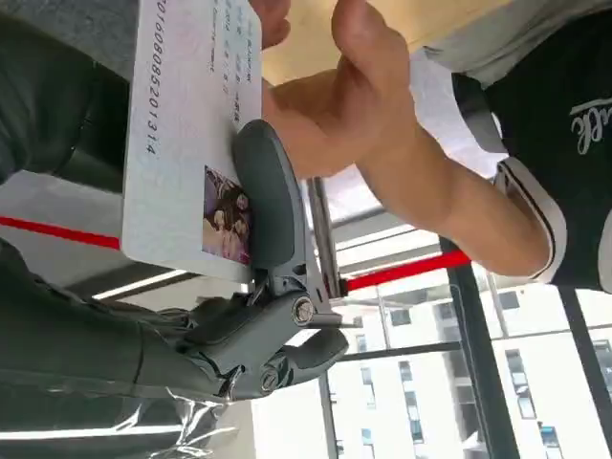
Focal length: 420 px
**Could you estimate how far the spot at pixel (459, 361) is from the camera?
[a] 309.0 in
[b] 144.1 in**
[b]

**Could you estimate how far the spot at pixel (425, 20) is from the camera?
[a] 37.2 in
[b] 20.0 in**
[b]

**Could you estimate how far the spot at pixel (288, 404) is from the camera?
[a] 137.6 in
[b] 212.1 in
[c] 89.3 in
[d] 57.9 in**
[a]

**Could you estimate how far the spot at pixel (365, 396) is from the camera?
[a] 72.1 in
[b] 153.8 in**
[b]

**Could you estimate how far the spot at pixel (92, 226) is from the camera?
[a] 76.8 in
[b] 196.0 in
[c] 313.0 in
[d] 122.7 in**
[d]

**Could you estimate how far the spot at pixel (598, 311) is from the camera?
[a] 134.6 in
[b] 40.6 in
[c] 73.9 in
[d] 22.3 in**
[a]

